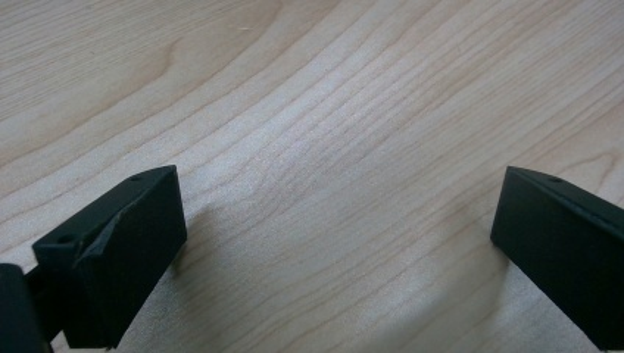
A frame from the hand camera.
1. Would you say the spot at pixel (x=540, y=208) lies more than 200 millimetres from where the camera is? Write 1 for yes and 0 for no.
0
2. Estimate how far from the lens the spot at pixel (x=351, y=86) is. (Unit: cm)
17
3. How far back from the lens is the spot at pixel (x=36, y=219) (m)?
0.14
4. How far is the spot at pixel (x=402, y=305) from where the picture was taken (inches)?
5
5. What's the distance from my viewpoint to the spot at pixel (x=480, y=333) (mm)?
122
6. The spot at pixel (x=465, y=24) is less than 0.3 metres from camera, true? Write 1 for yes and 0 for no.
1
